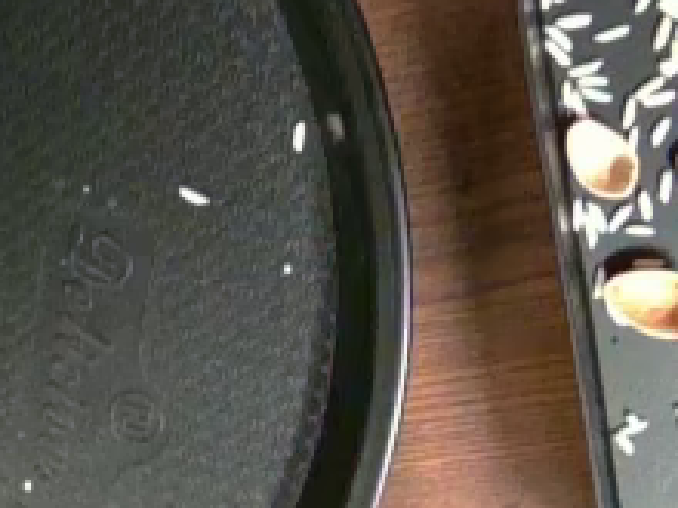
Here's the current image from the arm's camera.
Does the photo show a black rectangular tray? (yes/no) yes
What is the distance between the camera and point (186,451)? 9.8 inches
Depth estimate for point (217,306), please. 9.4 inches
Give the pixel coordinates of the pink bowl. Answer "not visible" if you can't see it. not visible
